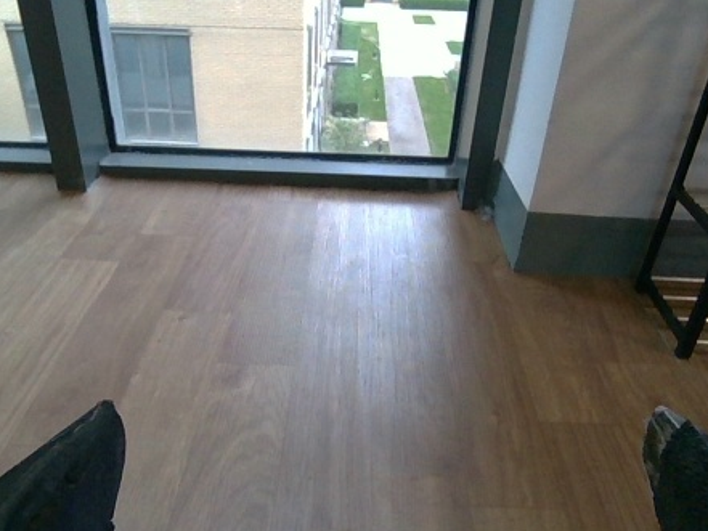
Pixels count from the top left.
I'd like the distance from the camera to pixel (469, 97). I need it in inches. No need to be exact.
around 53 inches
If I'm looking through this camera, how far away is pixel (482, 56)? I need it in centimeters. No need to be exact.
around 123 centimeters
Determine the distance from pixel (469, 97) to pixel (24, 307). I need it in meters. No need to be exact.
around 0.94 meters
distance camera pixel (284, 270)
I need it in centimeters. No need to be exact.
around 108 centimeters
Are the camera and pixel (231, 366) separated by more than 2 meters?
no
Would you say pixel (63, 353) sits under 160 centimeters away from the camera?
yes
